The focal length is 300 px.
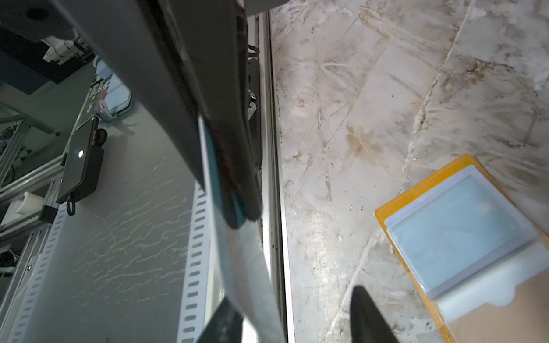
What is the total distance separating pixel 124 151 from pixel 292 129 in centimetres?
37.7

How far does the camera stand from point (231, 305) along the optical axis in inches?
3.46

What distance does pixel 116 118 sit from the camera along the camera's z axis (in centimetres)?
67.8

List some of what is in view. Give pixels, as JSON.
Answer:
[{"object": "teal card", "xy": [245, 275]}]

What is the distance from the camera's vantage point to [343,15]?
1.416ft

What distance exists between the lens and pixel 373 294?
273mm

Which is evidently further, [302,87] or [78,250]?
[78,250]

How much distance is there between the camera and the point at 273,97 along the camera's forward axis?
44.6 cm

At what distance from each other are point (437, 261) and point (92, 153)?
24.58 inches

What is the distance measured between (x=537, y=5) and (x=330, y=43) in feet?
0.81

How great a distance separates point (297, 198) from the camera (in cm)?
35.3

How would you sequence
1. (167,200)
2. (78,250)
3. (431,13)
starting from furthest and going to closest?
(78,250)
(167,200)
(431,13)

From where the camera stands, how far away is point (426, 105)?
0.31m

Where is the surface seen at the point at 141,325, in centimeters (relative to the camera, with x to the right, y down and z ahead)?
(-16.3, 17.6, 40.4)

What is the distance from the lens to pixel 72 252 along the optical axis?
551 millimetres

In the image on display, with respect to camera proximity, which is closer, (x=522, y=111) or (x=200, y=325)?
(x=522, y=111)

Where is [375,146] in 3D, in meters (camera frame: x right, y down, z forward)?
(0.114, -0.027, 0.322)

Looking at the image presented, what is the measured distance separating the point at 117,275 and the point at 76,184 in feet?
0.68
